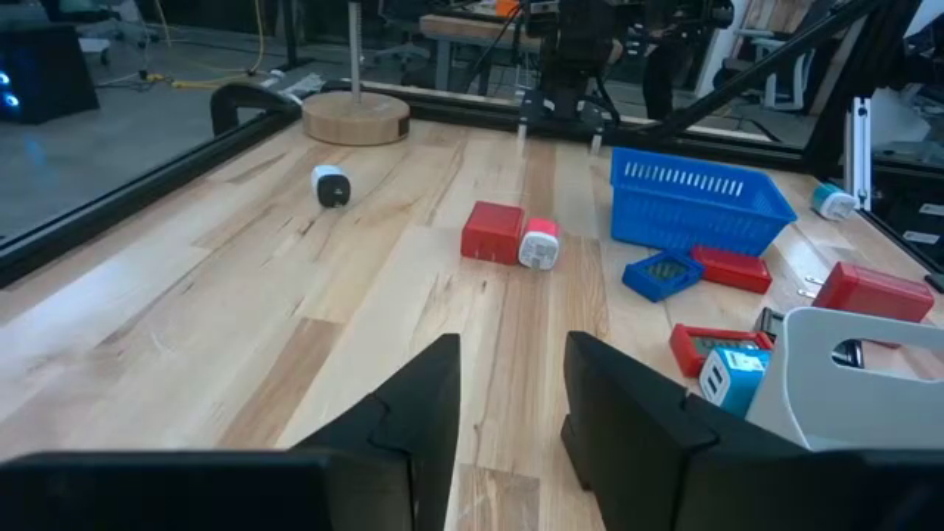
Relative to the end effector, the red rectangular block at pixel <860, 289> falls on the right.
Only counting the approach direction, the red rectangular block at pixel <860, 289> is forward of the fingertip plane by 0.22 meters.
